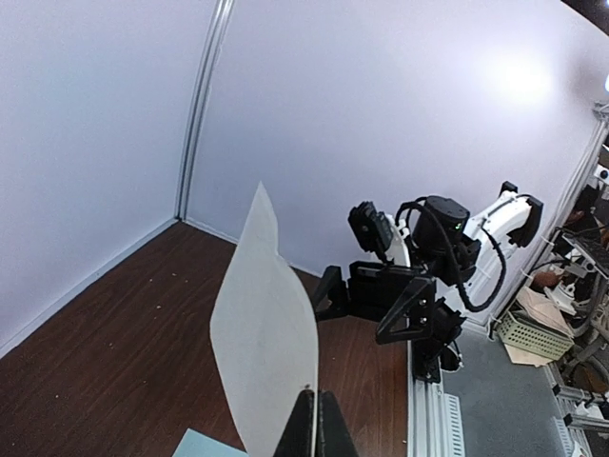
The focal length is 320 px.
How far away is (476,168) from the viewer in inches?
28.01

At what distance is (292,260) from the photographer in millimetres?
922

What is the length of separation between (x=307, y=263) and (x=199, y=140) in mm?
471

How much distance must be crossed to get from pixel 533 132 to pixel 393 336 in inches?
27.00

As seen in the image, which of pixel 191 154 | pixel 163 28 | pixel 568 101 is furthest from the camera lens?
pixel 191 154

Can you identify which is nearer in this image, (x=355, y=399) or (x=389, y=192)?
(x=355, y=399)

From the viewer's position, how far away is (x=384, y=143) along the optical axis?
74.4 cm

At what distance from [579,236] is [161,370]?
101.8 cm

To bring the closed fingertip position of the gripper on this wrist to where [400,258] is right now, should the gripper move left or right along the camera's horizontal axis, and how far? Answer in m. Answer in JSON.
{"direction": "right", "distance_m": 0.100}

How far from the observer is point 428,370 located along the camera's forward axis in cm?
64.3

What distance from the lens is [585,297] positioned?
1.54 m

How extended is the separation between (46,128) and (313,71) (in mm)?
595

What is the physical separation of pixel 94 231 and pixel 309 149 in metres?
0.55

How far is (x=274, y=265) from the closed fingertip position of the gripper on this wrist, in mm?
51

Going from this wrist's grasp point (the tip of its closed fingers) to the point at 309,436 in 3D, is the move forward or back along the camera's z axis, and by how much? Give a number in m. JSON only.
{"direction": "back", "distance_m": 0.025}

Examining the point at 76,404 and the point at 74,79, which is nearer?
the point at 76,404

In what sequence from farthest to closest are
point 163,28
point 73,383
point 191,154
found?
1. point 191,154
2. point 163,28
3. point 73,383

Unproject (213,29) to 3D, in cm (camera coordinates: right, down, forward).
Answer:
(-25.9, -54.5, 68.8)

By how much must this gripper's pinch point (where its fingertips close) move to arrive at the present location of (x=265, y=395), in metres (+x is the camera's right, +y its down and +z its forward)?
(-0.019, 0.008, 0.020)

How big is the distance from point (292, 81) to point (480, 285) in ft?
2.10

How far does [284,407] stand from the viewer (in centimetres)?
10.7

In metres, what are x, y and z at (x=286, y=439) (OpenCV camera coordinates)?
(-0.006, 0.047, 0.065)

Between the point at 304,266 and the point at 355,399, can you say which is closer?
the point at 355,399

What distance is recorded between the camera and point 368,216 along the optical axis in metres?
0.32

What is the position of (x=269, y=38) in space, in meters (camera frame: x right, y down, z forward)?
(-0.109, -0.503, 0.698)

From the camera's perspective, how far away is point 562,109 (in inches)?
23.35

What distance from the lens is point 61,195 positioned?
17.92 inches
